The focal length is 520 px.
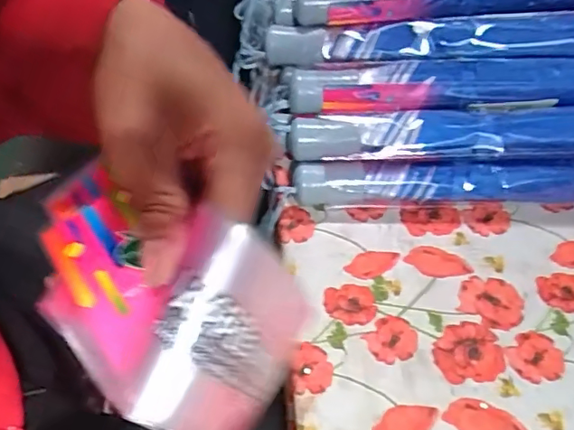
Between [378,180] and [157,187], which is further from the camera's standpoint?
[378,180]

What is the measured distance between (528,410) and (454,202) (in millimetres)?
181

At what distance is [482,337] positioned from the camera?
1.309ft

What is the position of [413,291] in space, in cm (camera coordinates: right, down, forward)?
(10.2, 6.2, 42.0)

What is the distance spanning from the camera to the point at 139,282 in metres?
0.230

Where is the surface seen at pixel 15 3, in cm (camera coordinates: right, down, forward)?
(-13.7, -10.7, 27.3)

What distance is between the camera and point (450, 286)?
1.388 feet

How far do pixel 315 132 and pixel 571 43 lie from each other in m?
0.247

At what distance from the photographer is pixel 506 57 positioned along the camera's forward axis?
0.475 m

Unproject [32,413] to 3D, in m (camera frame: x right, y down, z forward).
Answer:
(-0.192, 0.150, 0.388)

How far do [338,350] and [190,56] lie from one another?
0.247m

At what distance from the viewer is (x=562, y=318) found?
0.406m

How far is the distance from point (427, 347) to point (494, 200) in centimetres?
15.4

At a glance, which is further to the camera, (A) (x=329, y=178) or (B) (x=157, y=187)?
(A) (x=329, y=178)

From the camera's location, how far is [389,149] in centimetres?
44.2

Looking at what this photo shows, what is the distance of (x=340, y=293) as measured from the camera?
0.421 meters

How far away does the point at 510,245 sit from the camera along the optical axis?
44.7 cm

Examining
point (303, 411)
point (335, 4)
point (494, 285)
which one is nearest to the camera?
point (303, 411)

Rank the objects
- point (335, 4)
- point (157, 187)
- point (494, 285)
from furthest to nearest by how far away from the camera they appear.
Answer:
point (335, 4)
point (494, 285)
point (157, 187)

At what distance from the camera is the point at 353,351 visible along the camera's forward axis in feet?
1.281

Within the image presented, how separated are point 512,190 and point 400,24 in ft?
0.605

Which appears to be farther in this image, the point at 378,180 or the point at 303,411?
the point at 378,180
